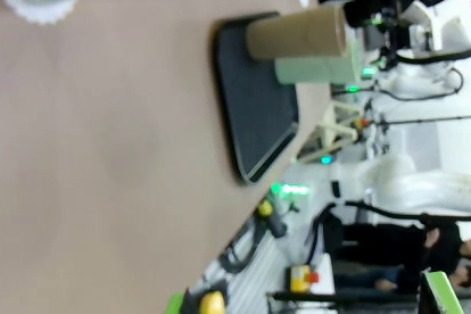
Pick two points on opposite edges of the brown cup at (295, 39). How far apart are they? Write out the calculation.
Physical size: about 6.1 cm
Endpoints: (294, 14), (296, 56)
Size in pixels = sqrt((296 - 294)^2 + (56 - 14)^2) = 42 px
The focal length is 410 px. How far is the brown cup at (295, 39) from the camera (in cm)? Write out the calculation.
Distance from the camera = focal length * physical size / size in pixels = 410 * 6.1 / 42 = 59.5 cm
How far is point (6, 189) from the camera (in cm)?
27.1
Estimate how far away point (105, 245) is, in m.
0.37
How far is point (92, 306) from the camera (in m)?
0.35
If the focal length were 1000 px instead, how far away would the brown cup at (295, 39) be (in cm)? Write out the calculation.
Distance from the camera = focal length * physical size / size in pixels = 1000 * 6.1 / 42 = 145.2 cm
